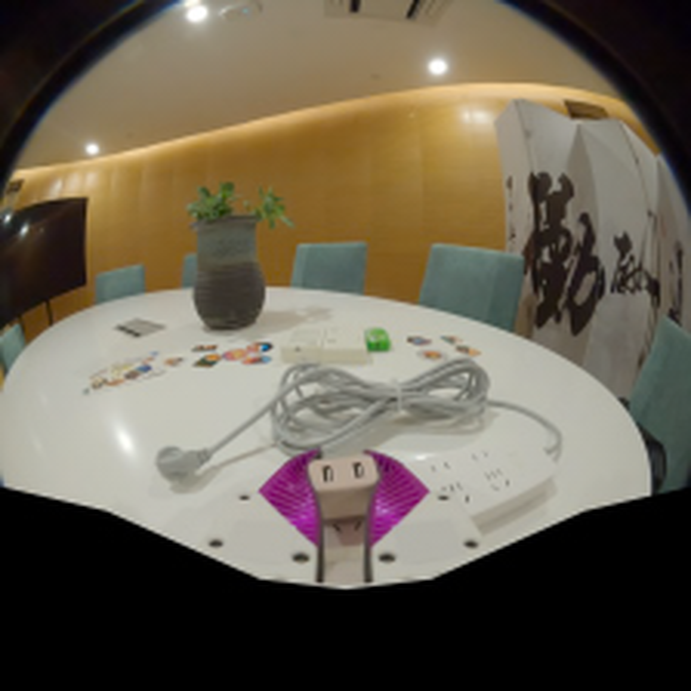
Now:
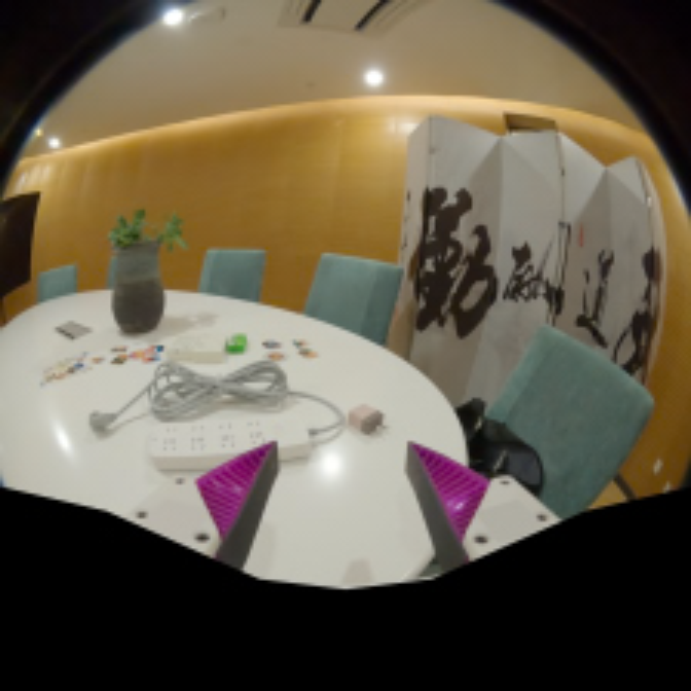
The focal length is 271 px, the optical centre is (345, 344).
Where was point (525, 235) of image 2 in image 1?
[623, 224]
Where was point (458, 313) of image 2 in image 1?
[572, 307]
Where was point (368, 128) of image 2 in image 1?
[443, 118]
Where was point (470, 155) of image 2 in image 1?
[560, 141]
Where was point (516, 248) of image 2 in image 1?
[617, 237]
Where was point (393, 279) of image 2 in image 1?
[516, 270]
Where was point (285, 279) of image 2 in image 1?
[378, 278]
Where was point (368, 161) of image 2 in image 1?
[451, 152]
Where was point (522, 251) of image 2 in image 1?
[623, 241]
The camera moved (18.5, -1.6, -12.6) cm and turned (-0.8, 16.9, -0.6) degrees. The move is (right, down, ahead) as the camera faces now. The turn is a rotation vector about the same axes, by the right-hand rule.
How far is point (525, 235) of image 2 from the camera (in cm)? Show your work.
In image 1: (623, 224)
Lens distortion: too large to triangulate
Depth ≈ 99.2 cm
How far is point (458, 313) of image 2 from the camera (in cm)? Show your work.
In image 1: (572, 307)
Lens distortion: too large to triangulate
Depth ≈ 135.6 cm
